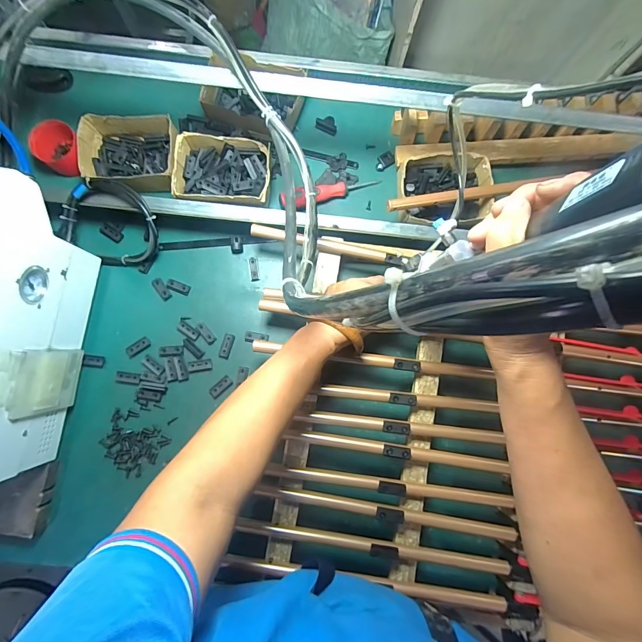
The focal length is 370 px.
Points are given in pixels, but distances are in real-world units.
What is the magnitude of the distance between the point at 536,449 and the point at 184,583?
0.256 meters

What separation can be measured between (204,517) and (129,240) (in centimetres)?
46.8

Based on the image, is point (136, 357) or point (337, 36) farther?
point (337, 36)

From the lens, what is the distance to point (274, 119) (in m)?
0.435

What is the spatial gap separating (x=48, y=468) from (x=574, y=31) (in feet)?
3.948

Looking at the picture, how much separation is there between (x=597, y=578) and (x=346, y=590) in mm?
255

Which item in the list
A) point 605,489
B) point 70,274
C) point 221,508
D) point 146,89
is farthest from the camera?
point 146,89

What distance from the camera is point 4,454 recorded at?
43.2 centimetres

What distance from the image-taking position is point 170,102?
69.0 cm

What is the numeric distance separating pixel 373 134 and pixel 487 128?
173 millimetres

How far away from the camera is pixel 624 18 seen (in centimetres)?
65.5

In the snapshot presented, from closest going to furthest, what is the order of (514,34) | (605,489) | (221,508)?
1. (605,489)
2. (221,508)
3. (514,34)

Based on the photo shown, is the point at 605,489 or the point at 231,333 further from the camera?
the point at 231,333

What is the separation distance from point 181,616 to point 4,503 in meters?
0.490

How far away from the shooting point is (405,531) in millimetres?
488

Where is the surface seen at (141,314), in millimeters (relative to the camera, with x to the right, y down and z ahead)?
(-278, -9, 566)

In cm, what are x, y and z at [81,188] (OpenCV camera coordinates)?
(-33.7, -18.7, 51.5)

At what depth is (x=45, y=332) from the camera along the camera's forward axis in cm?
46.6

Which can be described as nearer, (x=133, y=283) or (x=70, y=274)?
(x=70, y=274)

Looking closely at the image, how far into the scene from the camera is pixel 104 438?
1.785 feet

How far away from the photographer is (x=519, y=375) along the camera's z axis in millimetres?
260

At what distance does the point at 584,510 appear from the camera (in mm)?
250

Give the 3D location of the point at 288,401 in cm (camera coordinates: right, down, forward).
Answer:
(-3.4, 8.4, 38.1)
